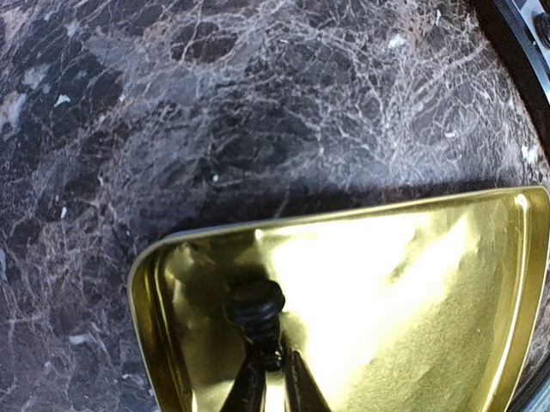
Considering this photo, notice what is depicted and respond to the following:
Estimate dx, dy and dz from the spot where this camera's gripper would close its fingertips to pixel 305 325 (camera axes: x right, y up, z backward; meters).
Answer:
(0.010, 0.014, 0.000)

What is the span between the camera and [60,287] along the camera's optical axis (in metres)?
0.080

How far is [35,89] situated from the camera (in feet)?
0.231

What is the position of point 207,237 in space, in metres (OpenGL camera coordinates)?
(-0.017, -0.009, -0.084)

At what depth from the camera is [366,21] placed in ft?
0.279

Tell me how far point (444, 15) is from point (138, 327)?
16.3cm

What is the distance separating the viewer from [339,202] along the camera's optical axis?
0.300ft

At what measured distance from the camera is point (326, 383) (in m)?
0.099

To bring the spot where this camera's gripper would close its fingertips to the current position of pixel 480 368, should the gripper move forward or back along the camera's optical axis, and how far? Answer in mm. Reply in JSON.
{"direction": "forward", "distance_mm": 25}

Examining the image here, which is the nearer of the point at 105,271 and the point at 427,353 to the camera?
the point at 105,271

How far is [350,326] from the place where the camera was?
0.096 meters

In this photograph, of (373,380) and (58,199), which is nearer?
(58,199)

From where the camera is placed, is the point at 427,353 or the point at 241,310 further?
the point at 427,353

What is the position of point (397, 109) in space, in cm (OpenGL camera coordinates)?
(4.5, 3.4, -9.1)

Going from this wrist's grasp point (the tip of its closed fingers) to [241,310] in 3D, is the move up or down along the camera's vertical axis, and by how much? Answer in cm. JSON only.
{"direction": "up", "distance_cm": 2.6}

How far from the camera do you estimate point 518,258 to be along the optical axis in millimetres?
110

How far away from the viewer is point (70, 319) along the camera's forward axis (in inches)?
3.22

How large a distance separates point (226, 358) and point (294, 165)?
0.219 feet

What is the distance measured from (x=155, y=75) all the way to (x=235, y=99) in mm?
25

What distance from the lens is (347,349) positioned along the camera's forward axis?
9.7 cm

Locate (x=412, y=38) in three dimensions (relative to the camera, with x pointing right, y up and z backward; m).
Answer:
(0.054, 0.063, -0.088)

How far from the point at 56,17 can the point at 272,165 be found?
0.092m

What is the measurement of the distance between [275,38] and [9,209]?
0.105 m

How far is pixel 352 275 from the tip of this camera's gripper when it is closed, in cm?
4.0

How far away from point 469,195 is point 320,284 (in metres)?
0.069
